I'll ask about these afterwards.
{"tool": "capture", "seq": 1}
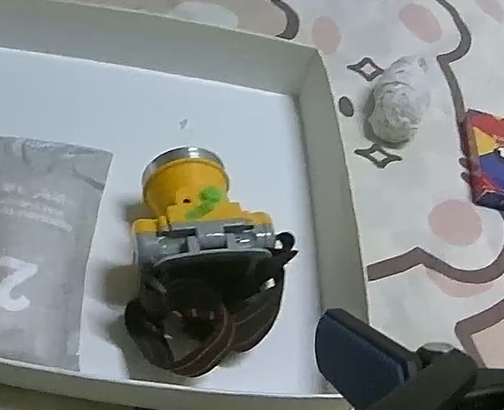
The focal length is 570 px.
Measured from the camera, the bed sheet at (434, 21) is 0.479 m away.
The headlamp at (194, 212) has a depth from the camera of 0.280 m.
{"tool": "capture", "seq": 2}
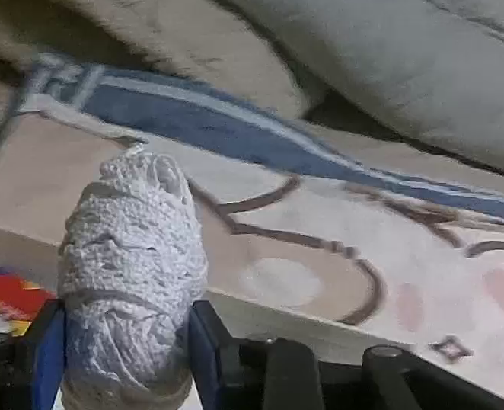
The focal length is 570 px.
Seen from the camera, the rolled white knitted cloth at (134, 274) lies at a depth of 0.143 m.
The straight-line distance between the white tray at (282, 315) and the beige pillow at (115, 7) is 0.347 m.
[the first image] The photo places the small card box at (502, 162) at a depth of 0.381 m.
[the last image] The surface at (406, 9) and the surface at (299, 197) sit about 0.323 m from each other.
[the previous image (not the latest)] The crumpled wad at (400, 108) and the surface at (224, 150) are 0.128 m apart.
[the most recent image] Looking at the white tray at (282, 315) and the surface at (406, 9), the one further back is the surface at (406, 9).
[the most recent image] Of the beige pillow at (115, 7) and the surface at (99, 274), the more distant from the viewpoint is the beige pillow at (115, 7).
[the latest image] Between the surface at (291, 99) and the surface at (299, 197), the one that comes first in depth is the surface at (299, 197).
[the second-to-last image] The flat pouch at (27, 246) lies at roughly 0.277 m from the camera.
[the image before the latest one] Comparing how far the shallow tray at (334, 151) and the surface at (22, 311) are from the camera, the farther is the shallow tray at (334, 151).
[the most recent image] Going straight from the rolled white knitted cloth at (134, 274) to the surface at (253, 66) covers 0.482 m.
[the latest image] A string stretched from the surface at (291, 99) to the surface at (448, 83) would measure 0.206 m.
